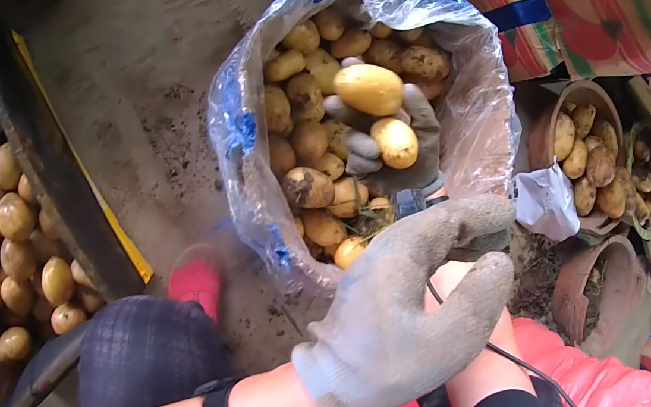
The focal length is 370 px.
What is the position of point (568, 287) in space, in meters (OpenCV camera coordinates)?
(0.680, 0.215, 0.842)

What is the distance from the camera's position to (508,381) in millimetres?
285

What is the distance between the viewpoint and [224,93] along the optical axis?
0.502 metres

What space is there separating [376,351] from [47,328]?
599 millimetres

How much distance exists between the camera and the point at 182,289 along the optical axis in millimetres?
607

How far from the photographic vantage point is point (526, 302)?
34.42 inches

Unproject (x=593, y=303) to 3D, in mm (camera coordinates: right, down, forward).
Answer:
(800, 272, 849)

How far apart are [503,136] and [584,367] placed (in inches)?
22.40

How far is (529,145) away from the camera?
832 mm

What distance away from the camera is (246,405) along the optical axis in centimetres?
17.1

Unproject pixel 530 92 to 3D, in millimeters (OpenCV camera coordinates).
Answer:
(508, -304, 799)

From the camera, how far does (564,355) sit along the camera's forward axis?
692 millimetres

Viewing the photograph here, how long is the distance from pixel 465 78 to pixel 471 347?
520 millimetres

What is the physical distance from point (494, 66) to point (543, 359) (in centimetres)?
65.3

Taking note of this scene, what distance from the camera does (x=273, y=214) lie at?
1.422ft

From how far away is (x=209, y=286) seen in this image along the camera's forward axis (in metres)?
0.619

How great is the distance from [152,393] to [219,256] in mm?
453
